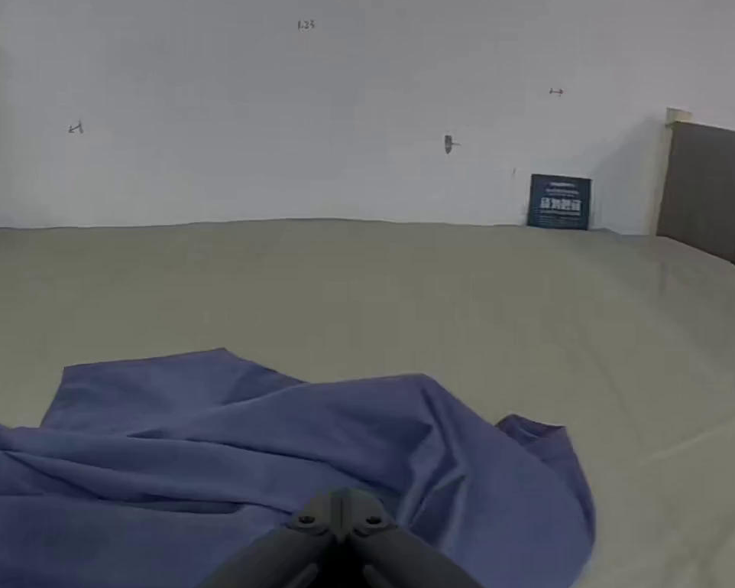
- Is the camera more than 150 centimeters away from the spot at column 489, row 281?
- no
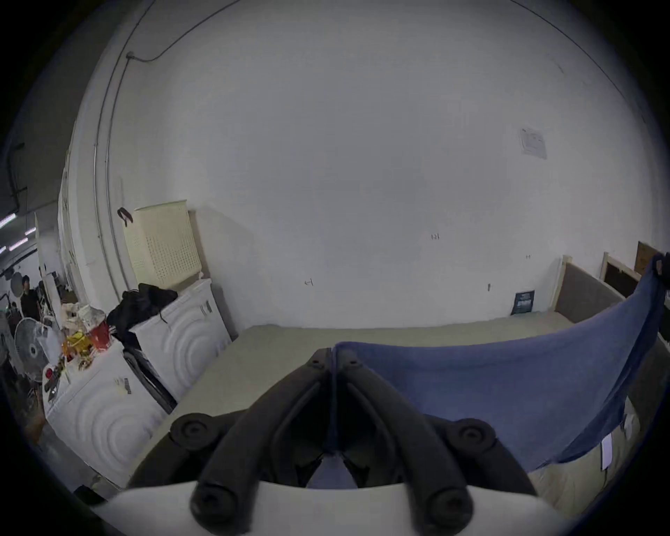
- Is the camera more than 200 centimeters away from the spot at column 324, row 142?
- no
